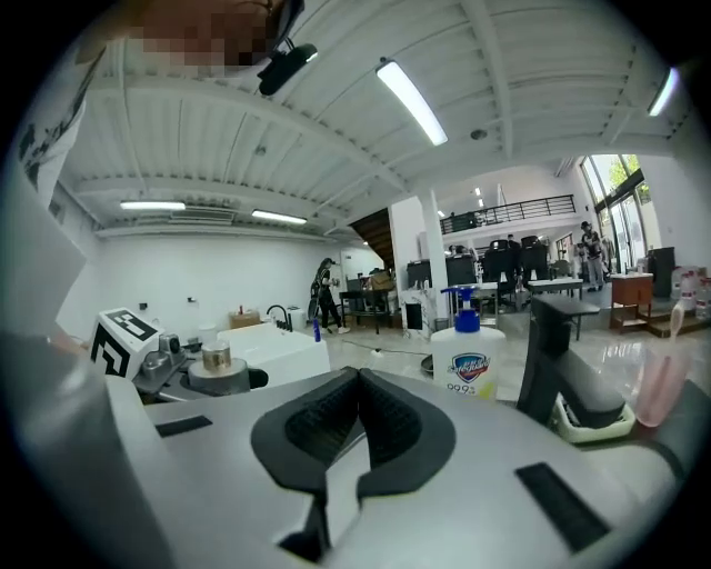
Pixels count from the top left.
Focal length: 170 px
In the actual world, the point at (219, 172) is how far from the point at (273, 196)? 1.16 m
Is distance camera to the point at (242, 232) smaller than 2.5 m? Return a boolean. false
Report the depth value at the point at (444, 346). 0.20 m
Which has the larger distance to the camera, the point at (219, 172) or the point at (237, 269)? the point at (237, 269)
